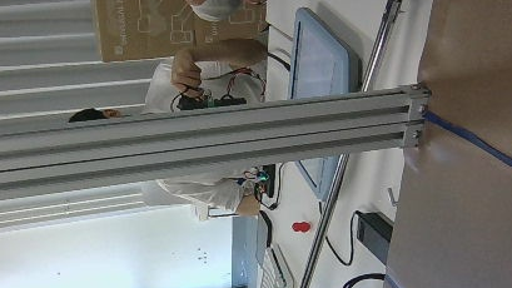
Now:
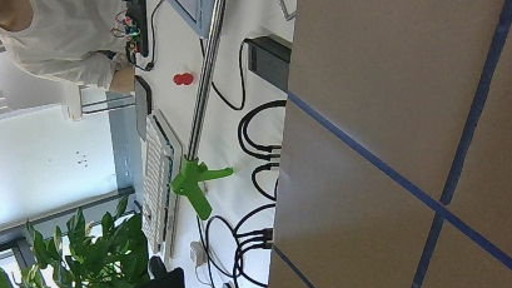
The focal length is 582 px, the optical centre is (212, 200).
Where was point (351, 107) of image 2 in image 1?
out of view
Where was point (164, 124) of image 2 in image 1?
[280, 259]
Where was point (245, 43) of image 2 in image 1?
[356, 214]
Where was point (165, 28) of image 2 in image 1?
[290, 180]
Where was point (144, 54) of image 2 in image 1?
[270, 195]
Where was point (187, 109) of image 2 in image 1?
[302, 250]
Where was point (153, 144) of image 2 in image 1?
[268, 274]
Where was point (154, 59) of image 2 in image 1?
[278, 201]
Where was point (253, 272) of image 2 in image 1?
out of view
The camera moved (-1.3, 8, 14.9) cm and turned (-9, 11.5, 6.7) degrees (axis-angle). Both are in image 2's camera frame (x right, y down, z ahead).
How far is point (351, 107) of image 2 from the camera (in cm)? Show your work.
In image 1: out of view, so can't triangulate
Depth: about 58.4 cm
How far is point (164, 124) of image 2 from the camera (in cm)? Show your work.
In image 1: (280, 259)
Lens distortion: small
With the camera's turn undone = (280, 259) rotated by (9, -11.5, -6.7) degrees = (164, 166)
Parallax in y = 166 - 124 = 42 px
Pixels from centre = 166 - 200 = -34 px
Depth = (focal length * move down - pixels from centre * move ahead) / parallax = (582 * 8 - (-34) * 14.9) / 42 = (4656 - (-506.6)) / 42 = 5162.6 / 42 = 122.9 cm
